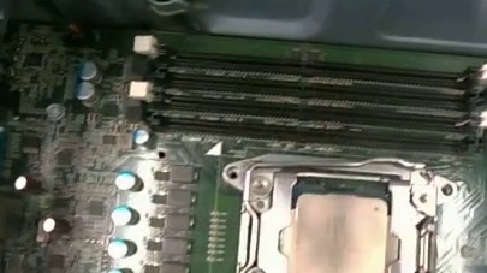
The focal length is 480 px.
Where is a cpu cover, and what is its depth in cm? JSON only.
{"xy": [261, 245], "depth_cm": 20.0}
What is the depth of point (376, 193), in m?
0.205
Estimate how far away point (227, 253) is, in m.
0.205
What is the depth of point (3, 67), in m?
0.209
